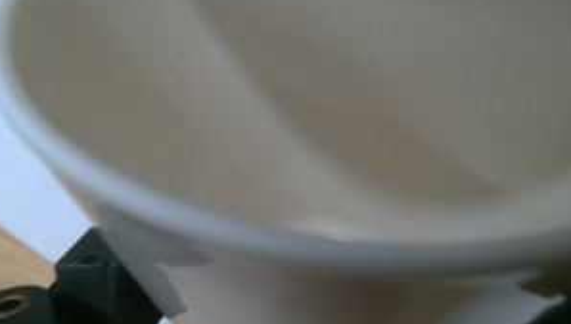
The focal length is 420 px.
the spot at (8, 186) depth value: 0.167 meters.
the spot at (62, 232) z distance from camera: 0.154 meters.
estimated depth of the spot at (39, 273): 0.158 meters.
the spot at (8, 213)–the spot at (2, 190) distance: 0.013 meters.
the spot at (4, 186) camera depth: 0.167 meters.
